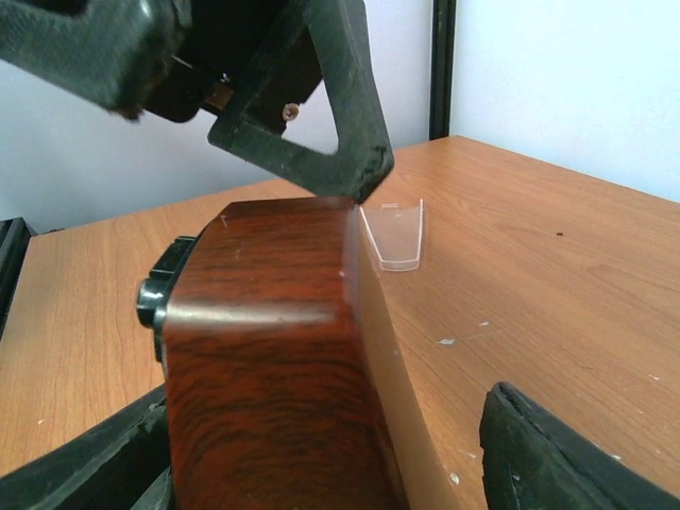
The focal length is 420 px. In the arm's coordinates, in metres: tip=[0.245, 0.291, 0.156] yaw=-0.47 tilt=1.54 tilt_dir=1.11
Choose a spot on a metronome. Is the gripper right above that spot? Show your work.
Metronome: pixel (266, 351)
Where the gripper would land: (345, 394)
Offset right in the image ~ -0.009 m
Offset up in the image ~ -0.026 m (measured in the arm's xy plane; from this camera angle, the point appears above the landing spot)
Image right, in the arm's axes = (cos(yaw), sin(yaw)) = (cos(-0.47), sin(-0.47)) = (0.892, -0.453)
Image up, in the arm's axes = (-sin(yaw), cos(yaw)) = (0.453, 0.892)
Move = offset right * image right + offset up * image up = -0.009 * (0.892, -0.453) + (-0.026) * (0.453, 0.892) = (-0.020, -0.019) m
Target = tip + move = (0.245, 0.291) + (-0.020, -0.019) = (0.225, 0.272) m
Distance to move = sqrt((-0.020)**2 + (-0.019)**2) = 0.028 m
Lined up (within 0.02 m)? 0.028 >= 0.02, so no
